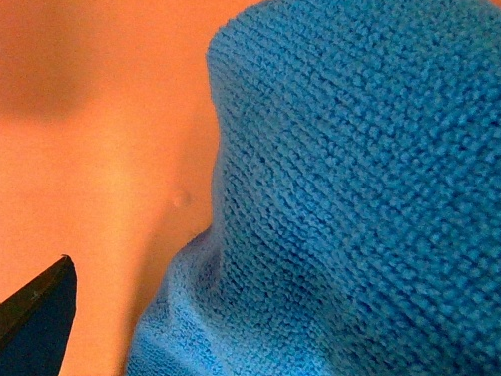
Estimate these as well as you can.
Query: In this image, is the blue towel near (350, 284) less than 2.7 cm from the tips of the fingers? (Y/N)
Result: N
